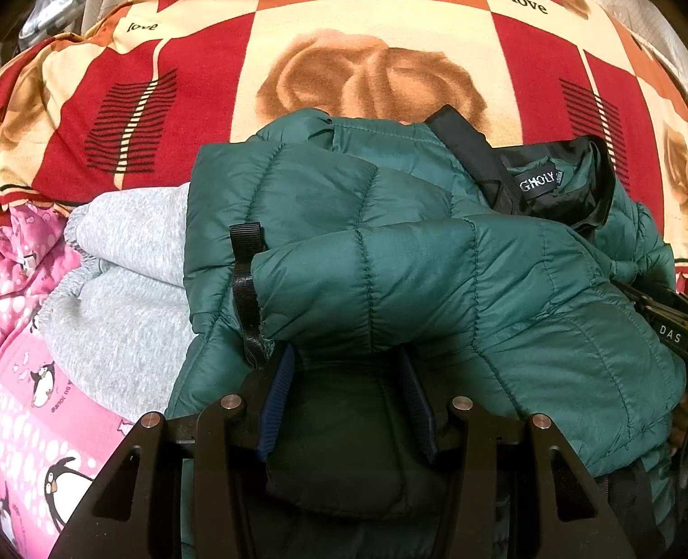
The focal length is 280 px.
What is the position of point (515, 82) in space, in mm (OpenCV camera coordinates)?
(165, -191, 179)

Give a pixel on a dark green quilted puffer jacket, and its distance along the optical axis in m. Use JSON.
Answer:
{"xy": [392, 270], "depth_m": 0.093}

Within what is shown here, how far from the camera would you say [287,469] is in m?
0.066

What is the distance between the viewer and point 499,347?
107 mm

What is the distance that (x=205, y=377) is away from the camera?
9.2 cm

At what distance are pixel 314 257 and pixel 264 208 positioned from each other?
4.4 centimetres

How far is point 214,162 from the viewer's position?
0.131 meters

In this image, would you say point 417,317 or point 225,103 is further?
point 225,103

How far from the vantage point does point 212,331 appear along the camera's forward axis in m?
0.105

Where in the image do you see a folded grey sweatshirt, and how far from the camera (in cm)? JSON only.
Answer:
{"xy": [116, 297], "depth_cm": 14.8}

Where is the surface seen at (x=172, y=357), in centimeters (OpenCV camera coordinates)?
(-9.7, 4.3, 13.1)

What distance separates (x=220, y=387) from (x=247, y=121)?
222mm

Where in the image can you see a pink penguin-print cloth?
(26,419)

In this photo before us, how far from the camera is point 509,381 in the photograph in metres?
0.094

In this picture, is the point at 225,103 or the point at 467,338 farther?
the point at 225,103

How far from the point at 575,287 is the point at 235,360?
0.166 meters

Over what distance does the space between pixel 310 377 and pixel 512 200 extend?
15.5cm

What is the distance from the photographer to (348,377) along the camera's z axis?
0.344ft

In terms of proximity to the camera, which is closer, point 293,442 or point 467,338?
point 293,442

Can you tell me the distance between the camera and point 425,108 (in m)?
0.196
